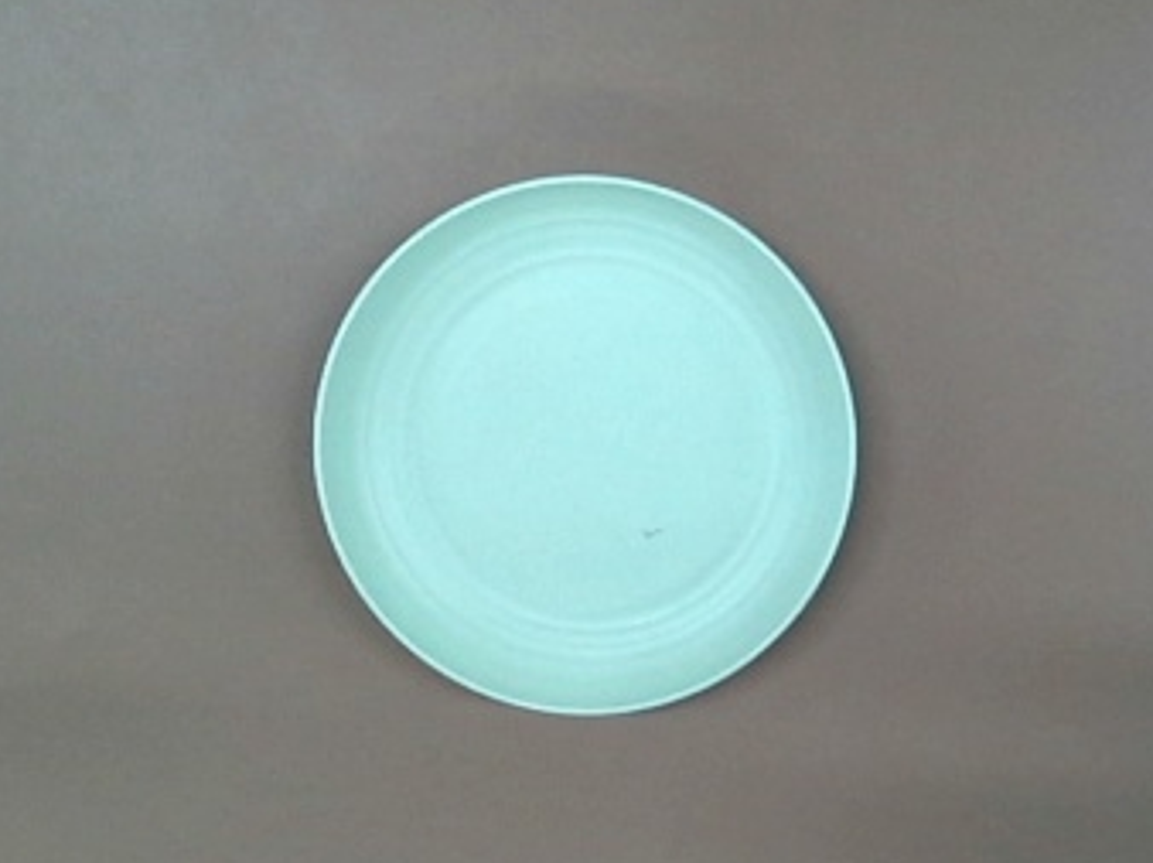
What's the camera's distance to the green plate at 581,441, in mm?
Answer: 571 mm
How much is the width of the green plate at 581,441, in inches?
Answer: 9.0 in
